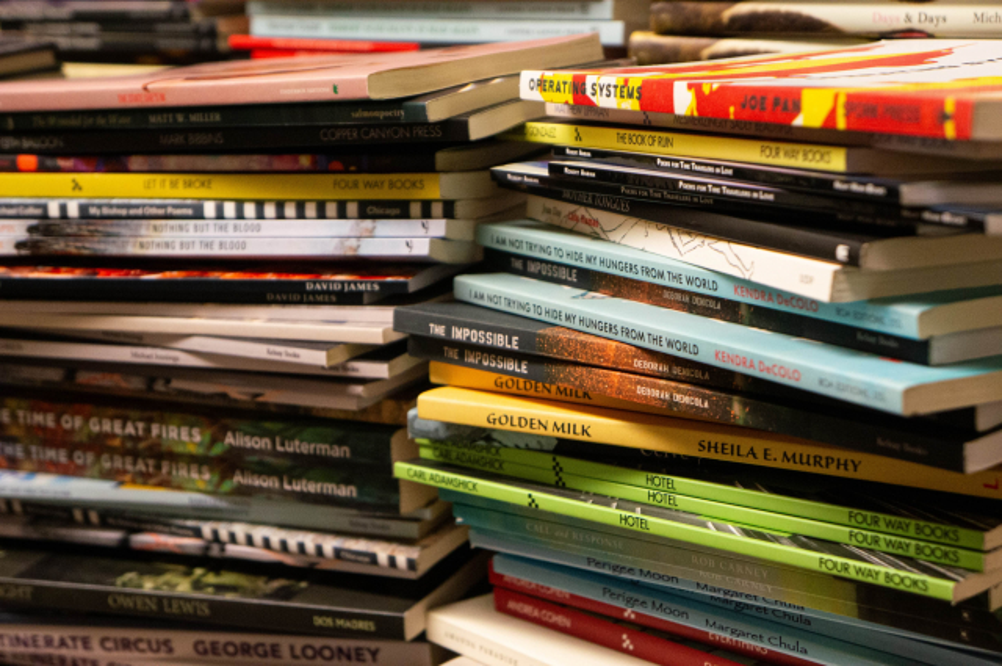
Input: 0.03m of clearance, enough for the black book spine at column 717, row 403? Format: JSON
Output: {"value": true}
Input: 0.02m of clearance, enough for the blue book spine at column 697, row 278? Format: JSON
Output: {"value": true}
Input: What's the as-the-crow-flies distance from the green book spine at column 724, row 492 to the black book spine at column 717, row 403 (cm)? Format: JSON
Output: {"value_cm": 4.3}
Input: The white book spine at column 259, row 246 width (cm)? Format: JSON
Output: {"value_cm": 0.7}
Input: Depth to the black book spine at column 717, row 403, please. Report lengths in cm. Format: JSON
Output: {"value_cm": 54.5}
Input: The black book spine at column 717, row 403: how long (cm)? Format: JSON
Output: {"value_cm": 21.6}
